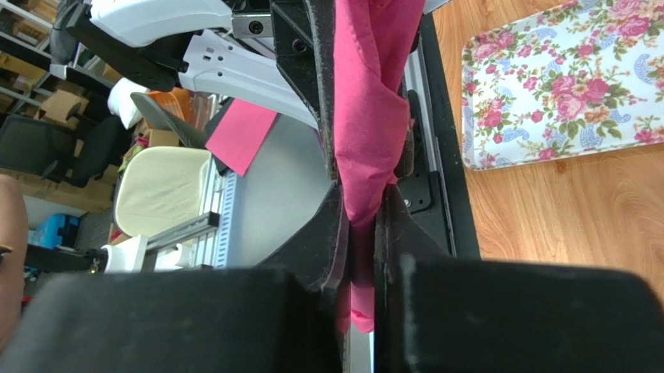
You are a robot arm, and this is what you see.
Before grasping the floral-print tray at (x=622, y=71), should you move the gripper right?
A. No B. Yes
B
Moving forward 20 centimetres along where it's aimed, does the hand stay short of the floral-print tray?
A. No B. Yes
B
